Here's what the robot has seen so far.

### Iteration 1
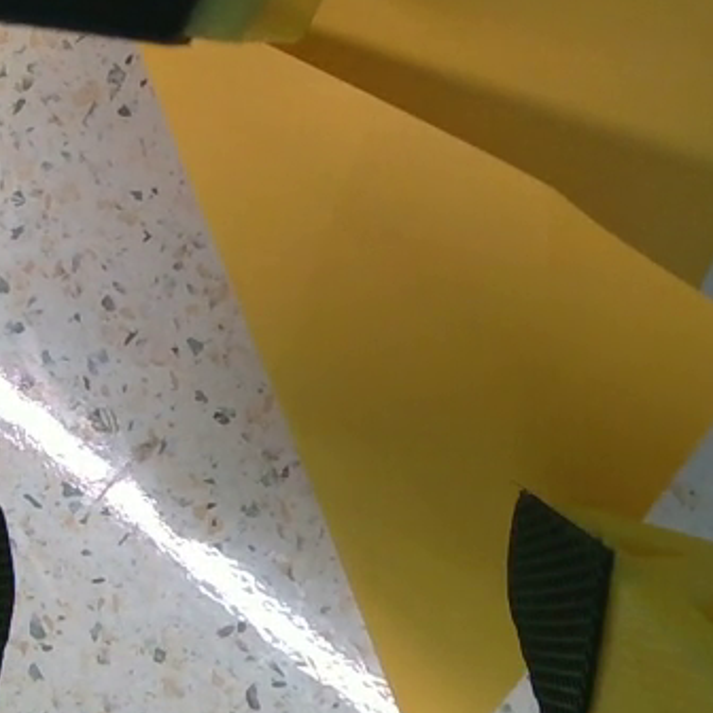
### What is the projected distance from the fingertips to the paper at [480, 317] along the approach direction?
1.7 inches.

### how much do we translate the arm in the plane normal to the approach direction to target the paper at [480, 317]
Right: 1.3 inches and up: 0.2 inches.


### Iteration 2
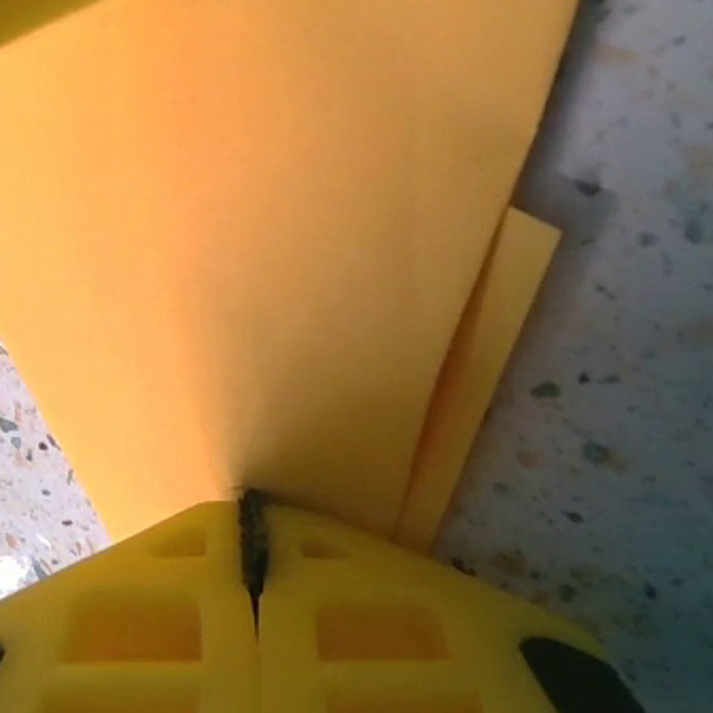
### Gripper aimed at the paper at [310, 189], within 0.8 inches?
No.


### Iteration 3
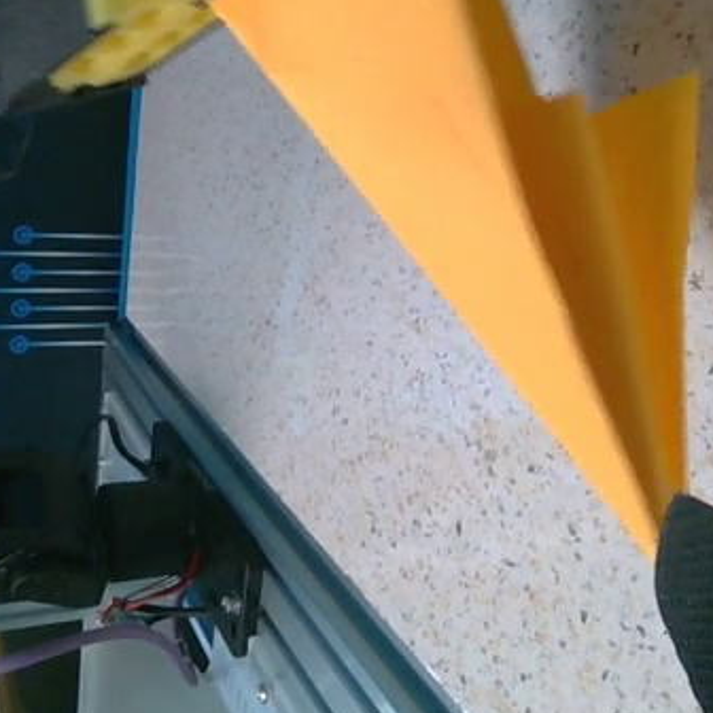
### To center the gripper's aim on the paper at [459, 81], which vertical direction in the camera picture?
Up.

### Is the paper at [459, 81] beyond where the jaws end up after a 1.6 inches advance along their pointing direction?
Yes.


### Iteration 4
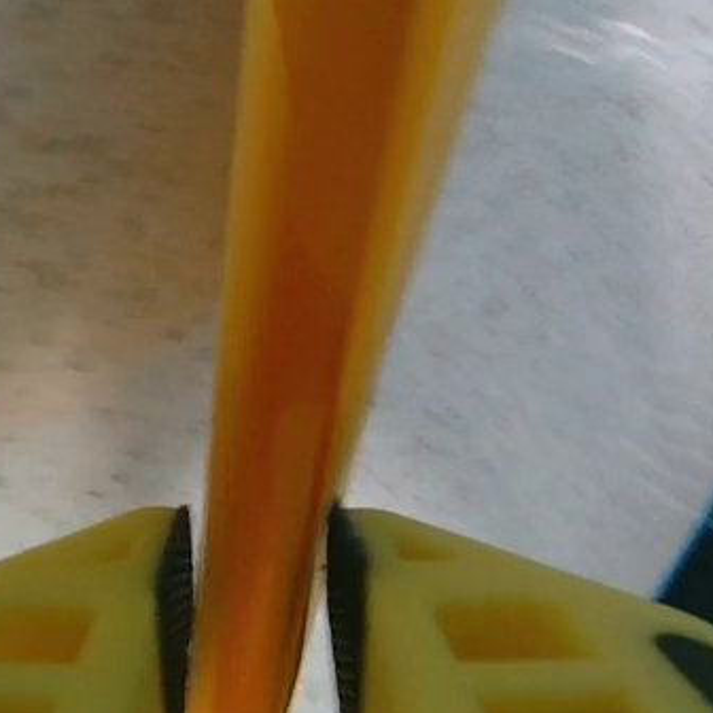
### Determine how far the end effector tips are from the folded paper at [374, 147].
2.0 inches.


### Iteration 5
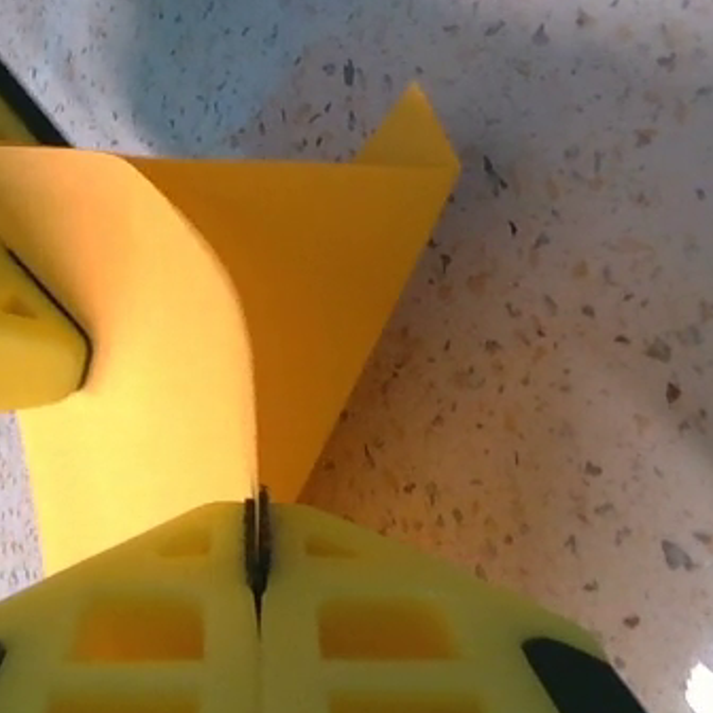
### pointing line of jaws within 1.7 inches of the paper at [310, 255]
Yes.


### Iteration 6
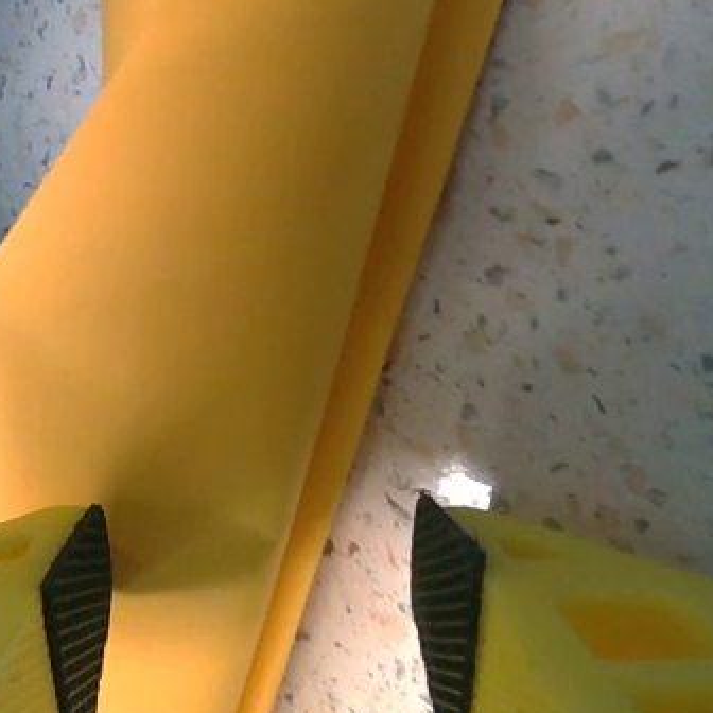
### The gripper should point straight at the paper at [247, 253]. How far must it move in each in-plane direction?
Left: 0.1 inches and up: 1.1 inches.

